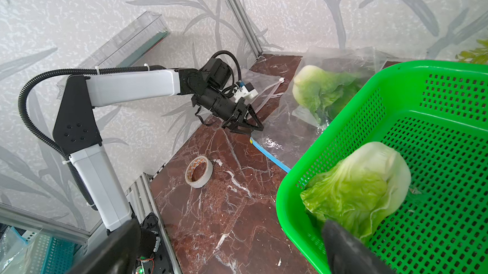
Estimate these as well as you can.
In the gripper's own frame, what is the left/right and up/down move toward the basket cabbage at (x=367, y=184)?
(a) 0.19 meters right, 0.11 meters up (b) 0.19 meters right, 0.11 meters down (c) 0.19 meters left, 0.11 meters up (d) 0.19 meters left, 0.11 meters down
b

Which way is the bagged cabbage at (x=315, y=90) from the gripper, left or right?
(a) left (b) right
b

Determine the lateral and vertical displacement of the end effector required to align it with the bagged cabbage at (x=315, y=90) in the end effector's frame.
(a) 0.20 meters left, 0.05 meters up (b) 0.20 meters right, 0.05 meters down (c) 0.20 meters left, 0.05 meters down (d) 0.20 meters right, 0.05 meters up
b

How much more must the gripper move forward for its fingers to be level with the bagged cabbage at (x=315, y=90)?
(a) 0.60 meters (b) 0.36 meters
b

